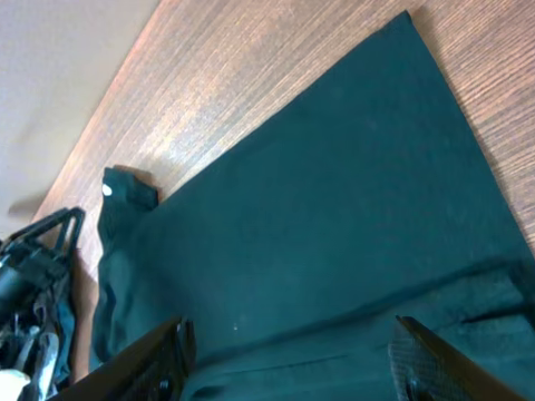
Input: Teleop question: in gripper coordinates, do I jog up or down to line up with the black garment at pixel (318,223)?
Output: Down.
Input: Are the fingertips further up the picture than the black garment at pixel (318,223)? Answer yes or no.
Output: No.
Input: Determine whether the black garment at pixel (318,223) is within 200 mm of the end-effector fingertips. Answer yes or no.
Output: No.
